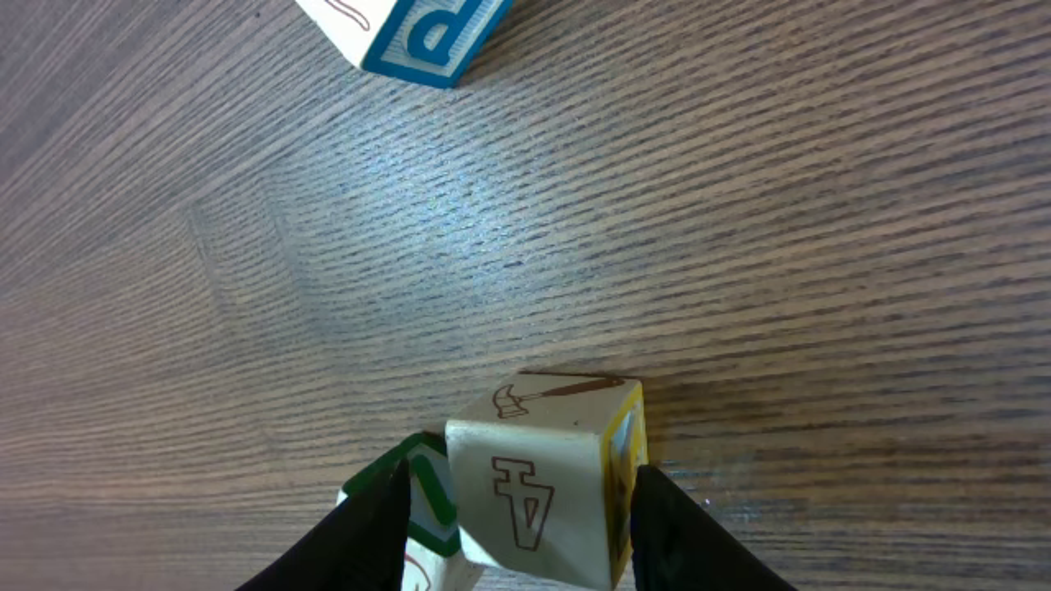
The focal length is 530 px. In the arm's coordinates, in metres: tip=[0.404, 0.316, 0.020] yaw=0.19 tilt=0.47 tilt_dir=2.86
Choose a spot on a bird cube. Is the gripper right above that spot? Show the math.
Bird cube: pixel (546, 440)
Where the gripper would land: (519, 489)
Offset right in the image ≈ 0.004 m
Offset up in the image ≈ 0.011 m
Image right, in the arm's axes = (cos(yaw), sin(yaw)) = (cos(0.19), sin(0.19)) = (0.982, 0.189)
Image up, in the arm's axes = (-sin(yaw), cos(yaw)) = (-0.189, 0.982)
Move = offset right × image right + offset up × image up = 0.004 × (0.982, 0.189) + 0.011 × (-0.189, 0.982) = (0.002, 0.012) m
Goal = tip + move = (0.404, 0.316) + (0.002, 0.012) = (0.406, 0.328) m
Distance to move = √(0.002² + 0.012²) = 0.012 m
Lined up (within 0.02 m)? 0.012 < 0.02, so yes
